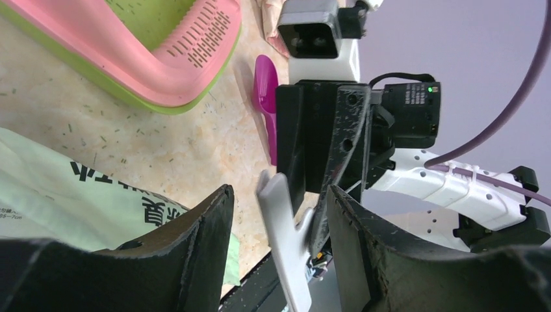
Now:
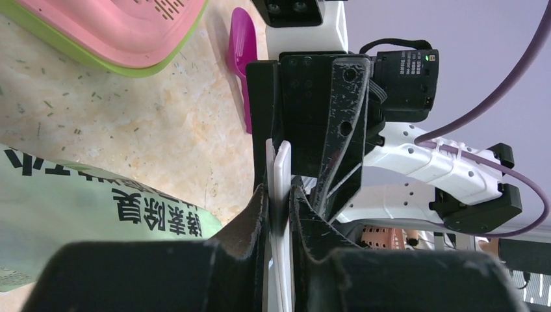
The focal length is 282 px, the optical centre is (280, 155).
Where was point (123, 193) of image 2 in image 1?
[150, 201]
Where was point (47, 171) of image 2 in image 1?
[96, 179]
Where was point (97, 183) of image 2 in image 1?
[131, 191]
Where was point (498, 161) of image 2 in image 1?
[520, 184]
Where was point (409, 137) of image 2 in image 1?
[420, 161]
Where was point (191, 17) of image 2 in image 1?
[218, 64]
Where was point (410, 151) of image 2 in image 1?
[423, 174]
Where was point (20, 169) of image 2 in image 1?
[78, 176]
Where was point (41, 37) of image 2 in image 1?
[103, 87]
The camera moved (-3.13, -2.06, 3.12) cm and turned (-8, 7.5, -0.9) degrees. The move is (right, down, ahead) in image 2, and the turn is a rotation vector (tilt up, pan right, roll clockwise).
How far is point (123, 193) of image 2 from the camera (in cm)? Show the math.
Same point in image 1: (150, 201)
Lens distortion: small
Without the rotation = (150, 201) rotated by (8, -7.5, 0.9) degrees = (104, 161)
Disparity in y = 161 − 193 = -32 px
Pixels from centre = 161 − 155 = 6 px
Depth = (focal length × move down − pixels from centre × move ahead) / disparity = (282 × (-2.06) − 6 × 3.12) / (-32) = (-580.92 − 18.72) / (-32) = -599.64 / (-32) = 18.7 cm
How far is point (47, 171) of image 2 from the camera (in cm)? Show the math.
Same point in image 1: (96, 179)
Lens distortion: small
Without the rotation = (96, 179) rotated by (8, -7.5, 0.9) degrees = (38, 136)
Disparity in y = 136 − 171 = -35 px
Pixels from centre = 136 − 155 = -19 px
Depth = (focal length × move down − pixels from centre × move ahead) / disparity = (282 × (-2.06) − (-19) × 3.12) / (-35) = (-580.92 − (-59.28)) / (-35) = -521.64 / (-35) = 14.9 cm
